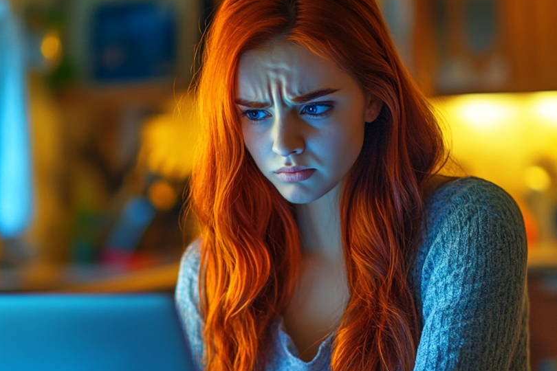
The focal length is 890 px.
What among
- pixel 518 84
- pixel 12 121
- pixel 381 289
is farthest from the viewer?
pixel 518 84

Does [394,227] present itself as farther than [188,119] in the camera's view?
No

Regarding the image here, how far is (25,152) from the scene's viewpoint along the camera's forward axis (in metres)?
3.15

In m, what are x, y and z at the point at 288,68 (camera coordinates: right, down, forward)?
(0.01, -0.15, 1.14)

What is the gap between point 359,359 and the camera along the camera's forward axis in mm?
1156

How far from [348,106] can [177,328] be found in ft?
2.03

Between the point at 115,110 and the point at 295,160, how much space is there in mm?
2758

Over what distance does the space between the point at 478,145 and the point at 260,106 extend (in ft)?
9.58

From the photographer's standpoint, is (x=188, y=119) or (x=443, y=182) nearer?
(x=443, y=182)

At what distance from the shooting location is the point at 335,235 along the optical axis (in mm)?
1311

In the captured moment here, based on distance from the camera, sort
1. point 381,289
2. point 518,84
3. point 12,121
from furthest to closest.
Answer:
point 518,84, point 12,121, point 381,289

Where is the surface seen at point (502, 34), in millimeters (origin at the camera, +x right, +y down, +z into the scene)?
(923, -624, 3726)

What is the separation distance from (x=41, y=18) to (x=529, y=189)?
6.90ft

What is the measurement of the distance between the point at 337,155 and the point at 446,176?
0.19m

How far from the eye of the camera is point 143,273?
109 inches

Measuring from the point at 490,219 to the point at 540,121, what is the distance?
9.69 feet

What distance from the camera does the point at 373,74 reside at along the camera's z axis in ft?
3.98

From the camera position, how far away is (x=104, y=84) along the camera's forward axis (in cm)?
349

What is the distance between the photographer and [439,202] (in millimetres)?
1180

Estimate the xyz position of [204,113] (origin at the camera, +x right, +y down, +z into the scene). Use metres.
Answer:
(-0.11, -0.11, 1.31)

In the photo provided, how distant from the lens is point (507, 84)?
146 inches

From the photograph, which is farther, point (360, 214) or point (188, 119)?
point (188, 119)

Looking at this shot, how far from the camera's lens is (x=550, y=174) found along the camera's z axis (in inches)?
150
